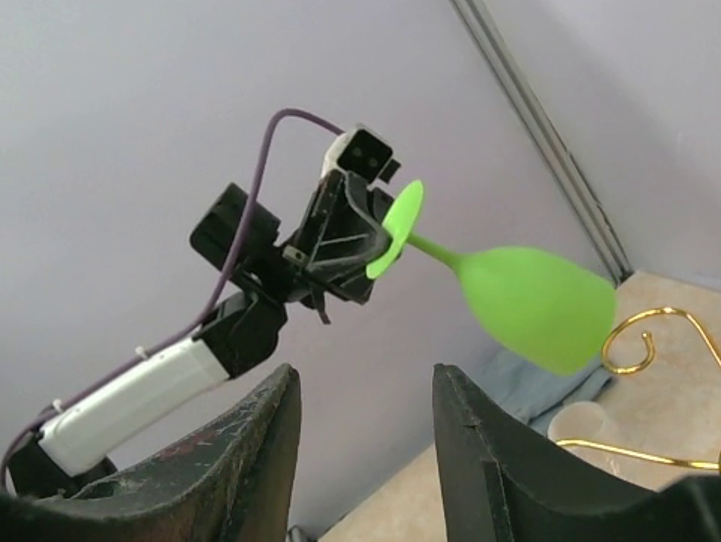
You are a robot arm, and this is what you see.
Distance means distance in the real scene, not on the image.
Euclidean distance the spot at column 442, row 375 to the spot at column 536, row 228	0.91 meters.
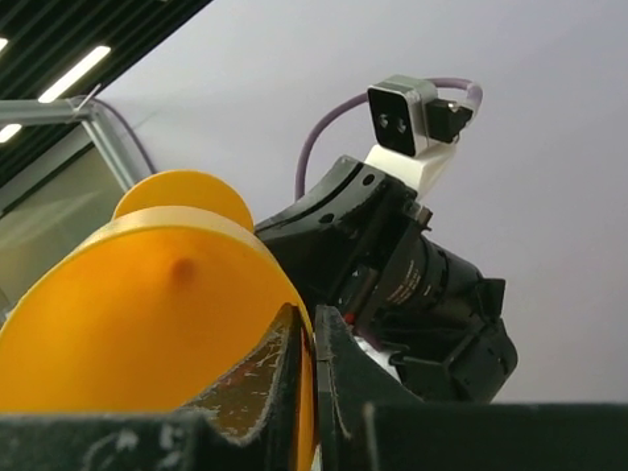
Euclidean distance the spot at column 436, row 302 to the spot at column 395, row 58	0.55 meters.
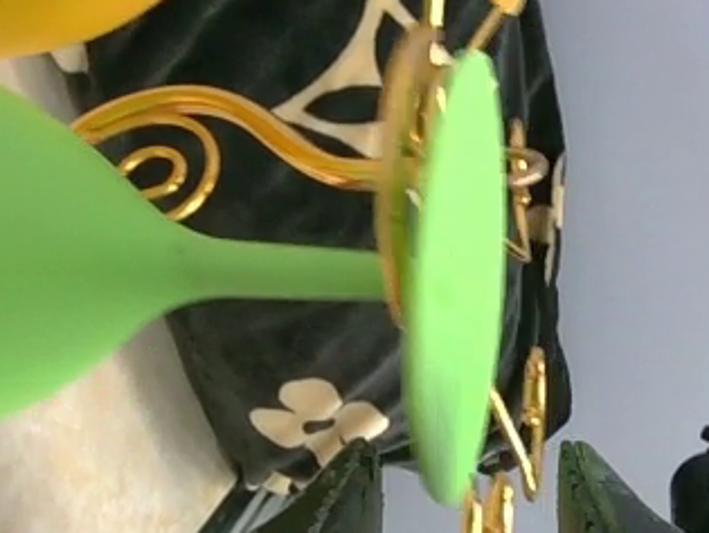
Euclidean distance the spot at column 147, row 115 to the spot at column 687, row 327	0.58 meters.
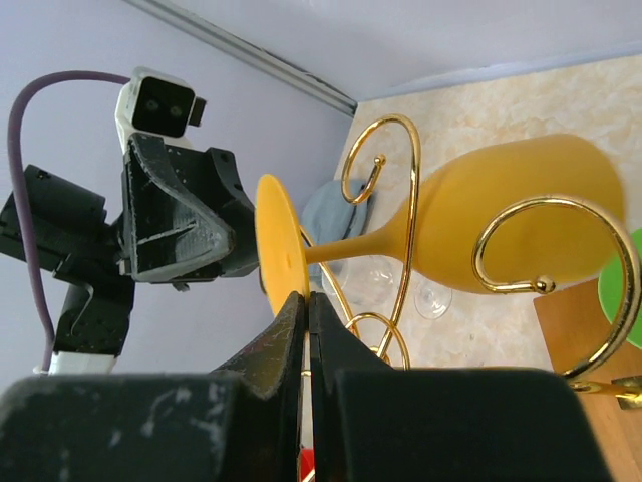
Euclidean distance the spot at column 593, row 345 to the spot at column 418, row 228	0.31 meters.
